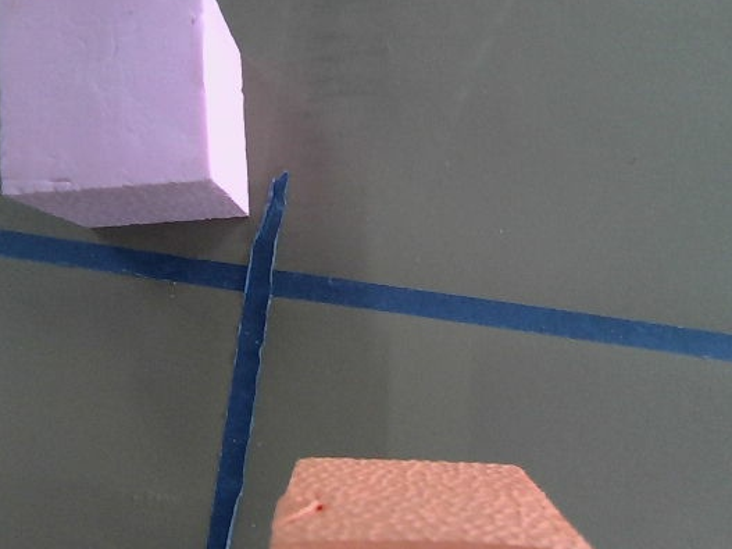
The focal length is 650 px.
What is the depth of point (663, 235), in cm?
24.4
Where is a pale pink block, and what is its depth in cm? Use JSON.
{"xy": [121, 82], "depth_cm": 18.5}
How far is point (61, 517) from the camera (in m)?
0.231
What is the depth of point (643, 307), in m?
0.242
